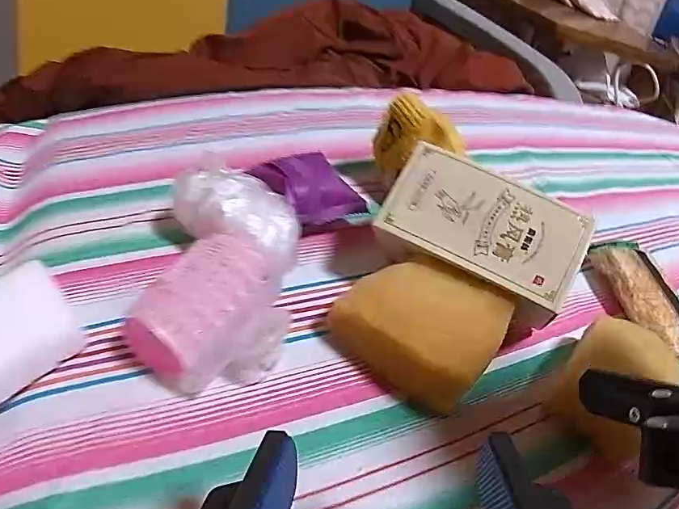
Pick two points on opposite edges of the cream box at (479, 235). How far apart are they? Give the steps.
True size ≈ 9.3 cm
Edges: (390, 191), (571, 280)
Size in the image = √((571 − 390)² + (280 − 191)²) = 202 px
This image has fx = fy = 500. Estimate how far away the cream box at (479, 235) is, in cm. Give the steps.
Distance = focal length × true size ÷ size in the image = 500 × 9.3 ÷ 202 = 23.0 cm
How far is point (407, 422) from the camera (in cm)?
20.3
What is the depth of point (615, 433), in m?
0.200
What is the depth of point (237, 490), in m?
0.094
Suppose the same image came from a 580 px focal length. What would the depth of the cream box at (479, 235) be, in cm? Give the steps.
Distance = focal length × true size ÷ size in the image = 580 × 9.3 ÷ 202 = 26.7 cm
